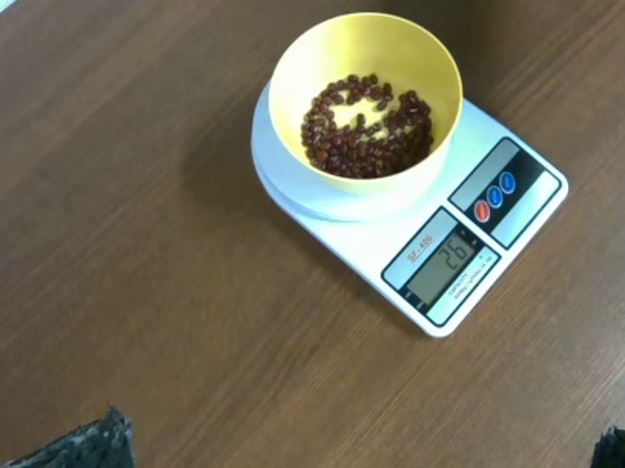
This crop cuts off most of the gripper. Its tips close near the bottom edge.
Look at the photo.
Input: Which is closer to the end-of-arm tool, the pale yellow bowl at <363, 45> or the white scale at <432, 243>?
Output: It would be the white scale.
